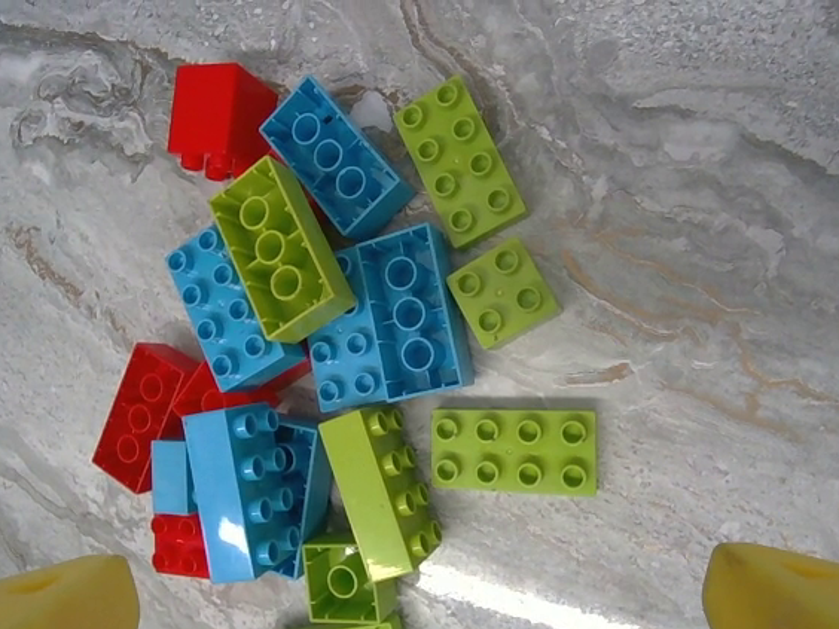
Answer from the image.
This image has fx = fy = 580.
Q: For the fingers to point straight at the long lime green brick @ column 295, row 281, how much horizontal and vertical travel is needed?
A: About 4.6 cm left and 0.3 cm up.
